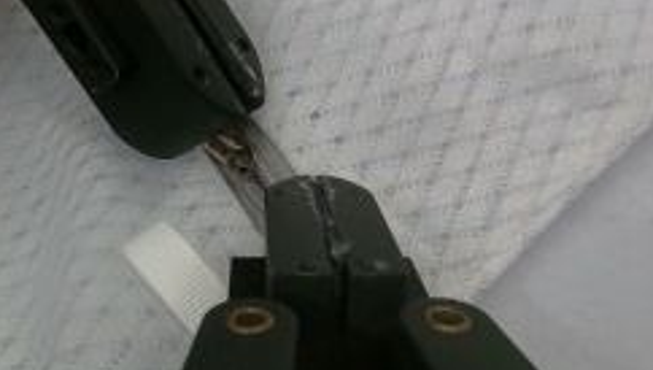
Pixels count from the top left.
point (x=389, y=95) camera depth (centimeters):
12.9
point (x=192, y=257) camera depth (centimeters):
10.1
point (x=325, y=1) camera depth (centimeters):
14.3
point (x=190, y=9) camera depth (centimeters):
10.7
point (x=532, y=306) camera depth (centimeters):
10.7
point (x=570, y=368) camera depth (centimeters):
10.2
